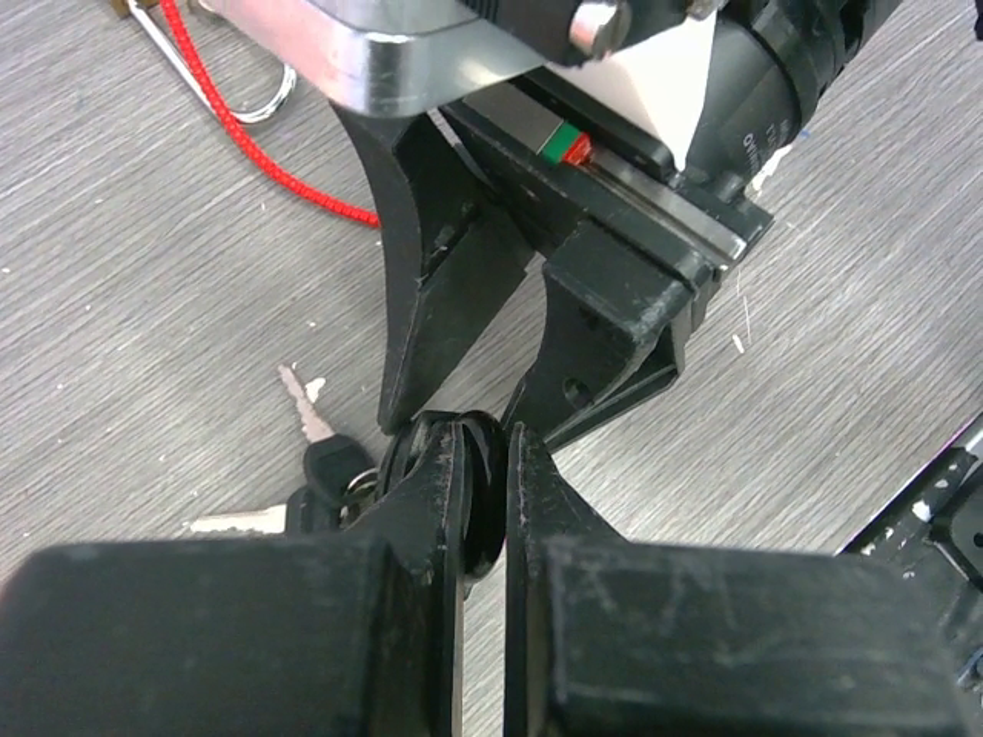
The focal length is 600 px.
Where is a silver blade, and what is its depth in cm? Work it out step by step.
Position in the image: (315, 429)
Opposite edges: (279, 374), (322, 437)
Span in pixels = √((322 - 279)² + (437 - 374)²) = 76 px
True span ≈ 3.1 cm
Distance from the camera = focal length × true span / span in pixels = 600 × 3.1 / 76 = 24.5 cm
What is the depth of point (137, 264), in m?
0.244
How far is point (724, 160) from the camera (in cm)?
11.7
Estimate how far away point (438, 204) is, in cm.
13.0
